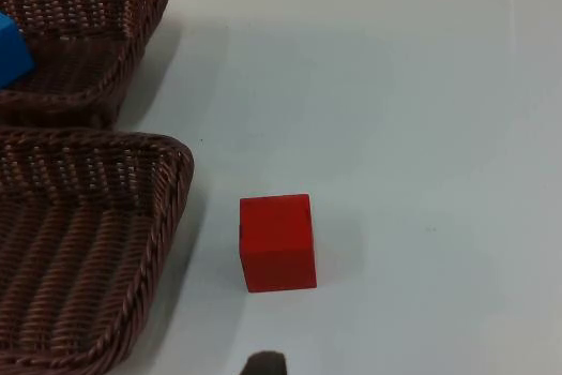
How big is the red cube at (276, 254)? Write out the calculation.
Actual size ≈ 6.5 cm
Opposite edges: (272, 197), (279, 289)
Apparent size = √((279 − 272)² + (289 − 197)²) = 92 px
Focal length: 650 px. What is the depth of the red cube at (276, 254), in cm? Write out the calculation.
Depth = focal length × actual size / apparent size = 650 × 6.5 / 92 = 45.9 cm
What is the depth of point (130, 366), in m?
0.435
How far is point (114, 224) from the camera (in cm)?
49.8
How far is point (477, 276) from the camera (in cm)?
46.6
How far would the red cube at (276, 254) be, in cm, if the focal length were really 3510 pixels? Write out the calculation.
Depth = focal length × actual size / apparent size = 3510 × 6.5 / 92 = 248.0 cm
